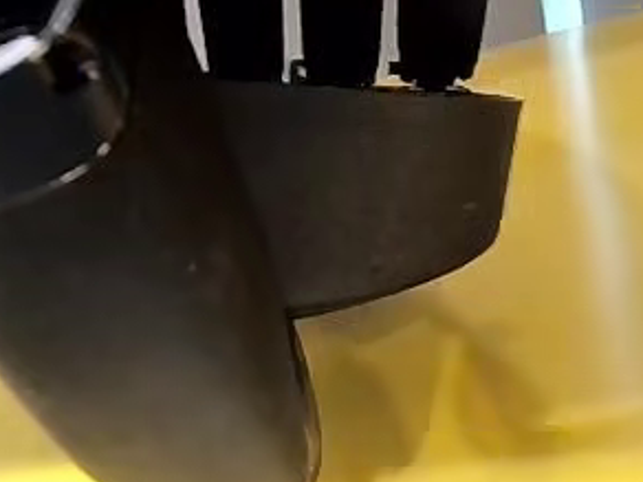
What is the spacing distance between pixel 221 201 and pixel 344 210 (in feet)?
0.066

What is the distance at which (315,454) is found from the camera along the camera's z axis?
3.41 inches

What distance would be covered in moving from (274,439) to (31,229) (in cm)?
3.8

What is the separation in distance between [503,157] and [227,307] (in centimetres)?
5.6

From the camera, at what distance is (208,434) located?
0.072m

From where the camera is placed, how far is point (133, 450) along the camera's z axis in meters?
0.070

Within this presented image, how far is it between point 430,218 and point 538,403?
65mm

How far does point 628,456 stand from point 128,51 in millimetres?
112

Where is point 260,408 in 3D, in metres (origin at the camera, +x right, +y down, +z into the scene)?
(-0.007, 0.018, 0.074)

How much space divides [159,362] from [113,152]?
0.022 metres

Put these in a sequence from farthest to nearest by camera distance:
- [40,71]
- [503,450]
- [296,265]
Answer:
[503,450]
[296,265]
[40,71]

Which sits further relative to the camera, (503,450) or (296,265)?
(503,450)

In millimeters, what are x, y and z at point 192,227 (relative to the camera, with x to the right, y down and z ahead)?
(-12, -1, 60)

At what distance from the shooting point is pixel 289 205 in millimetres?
75

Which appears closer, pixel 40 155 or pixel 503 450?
pixel 40 155

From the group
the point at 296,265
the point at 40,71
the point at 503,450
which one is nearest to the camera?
the point at 40,71

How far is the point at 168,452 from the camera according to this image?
0.071m

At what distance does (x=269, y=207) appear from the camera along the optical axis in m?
0.073

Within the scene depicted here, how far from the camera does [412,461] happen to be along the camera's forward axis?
0.131 meters

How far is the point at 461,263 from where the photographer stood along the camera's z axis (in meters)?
0.097

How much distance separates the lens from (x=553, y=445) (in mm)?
127

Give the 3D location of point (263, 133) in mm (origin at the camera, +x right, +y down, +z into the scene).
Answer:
(-6, -12, 71)
